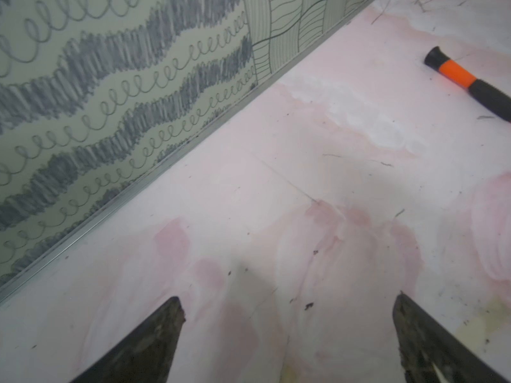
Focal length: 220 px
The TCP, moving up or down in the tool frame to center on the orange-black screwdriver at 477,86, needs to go 3.0 inches up.
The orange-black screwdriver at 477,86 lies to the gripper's right.
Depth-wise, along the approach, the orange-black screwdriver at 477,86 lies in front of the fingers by 5.7 inches.
